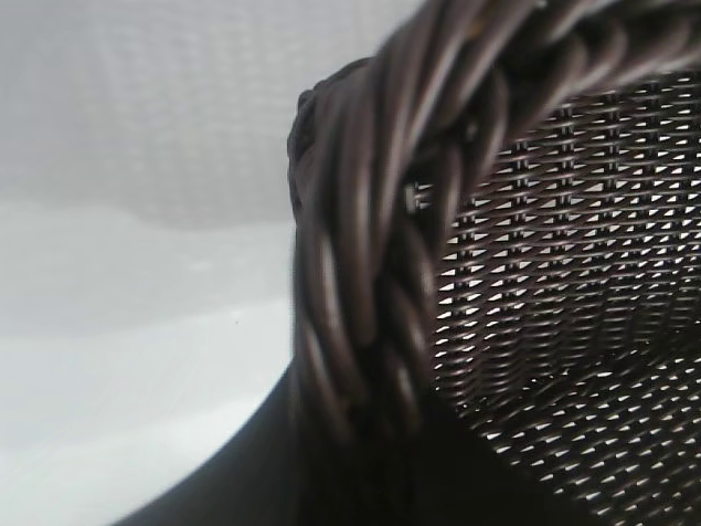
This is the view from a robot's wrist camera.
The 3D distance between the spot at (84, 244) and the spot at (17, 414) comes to 3 inches.
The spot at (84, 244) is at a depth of 10 inches.
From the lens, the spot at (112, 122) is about 10 inches away.
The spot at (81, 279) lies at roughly 10 inches from the camera.
